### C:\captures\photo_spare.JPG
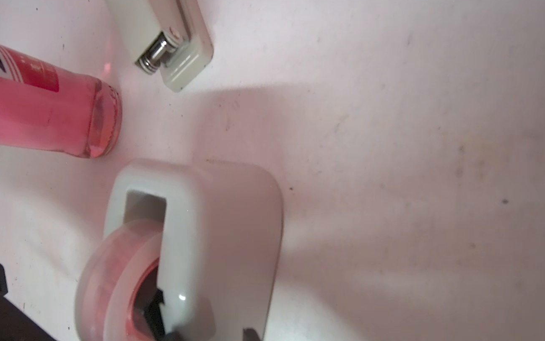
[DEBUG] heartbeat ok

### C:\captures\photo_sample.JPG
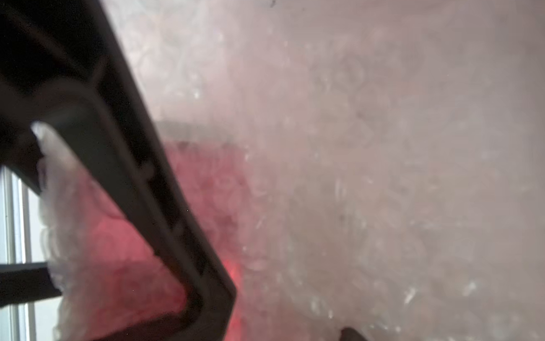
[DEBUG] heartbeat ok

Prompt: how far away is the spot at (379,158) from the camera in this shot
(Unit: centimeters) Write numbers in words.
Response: eleven centimetres

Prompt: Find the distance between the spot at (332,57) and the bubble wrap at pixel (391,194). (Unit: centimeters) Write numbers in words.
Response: five centimetres

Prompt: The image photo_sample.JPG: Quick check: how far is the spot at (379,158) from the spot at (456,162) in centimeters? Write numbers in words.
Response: two centimetres

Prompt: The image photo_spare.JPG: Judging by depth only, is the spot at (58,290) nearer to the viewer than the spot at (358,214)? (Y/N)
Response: N

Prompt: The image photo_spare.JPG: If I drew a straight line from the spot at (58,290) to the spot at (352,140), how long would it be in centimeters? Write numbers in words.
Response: twenty-six centimetres

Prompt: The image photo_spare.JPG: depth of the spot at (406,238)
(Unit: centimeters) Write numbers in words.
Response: eleven centimetres

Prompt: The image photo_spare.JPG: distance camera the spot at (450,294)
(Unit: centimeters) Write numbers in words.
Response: ten centimetres

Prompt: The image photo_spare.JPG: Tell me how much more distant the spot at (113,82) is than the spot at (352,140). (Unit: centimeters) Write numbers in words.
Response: eight centimetres

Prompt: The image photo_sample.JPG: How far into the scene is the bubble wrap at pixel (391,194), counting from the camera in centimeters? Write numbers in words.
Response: eleven centimetres

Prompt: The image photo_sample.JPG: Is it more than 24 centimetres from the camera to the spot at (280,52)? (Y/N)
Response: N

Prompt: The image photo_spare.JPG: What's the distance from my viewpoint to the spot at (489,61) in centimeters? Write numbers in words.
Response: ten centimetres

